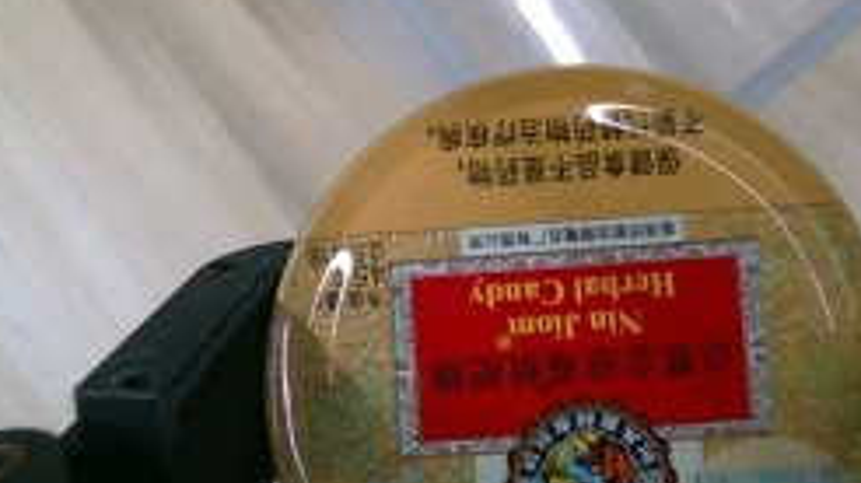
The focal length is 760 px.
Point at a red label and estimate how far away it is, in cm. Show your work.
Pixel: (610, 330)
Opposite edges: (414, 359), (742, 338)
Span in the image = √((742 − 414)² + (359 − 338)²) = 329 px
Actual span ≈ 3.3 cm
Depth = focal length × actual span ÷ span in the image = 760 × 3.3 ÷ 329 = 7.6 cm
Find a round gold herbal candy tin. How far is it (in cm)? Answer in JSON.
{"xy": [582, 397], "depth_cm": 7.5}
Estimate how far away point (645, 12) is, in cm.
24.2
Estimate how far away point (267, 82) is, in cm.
23.2
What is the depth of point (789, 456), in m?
0.075
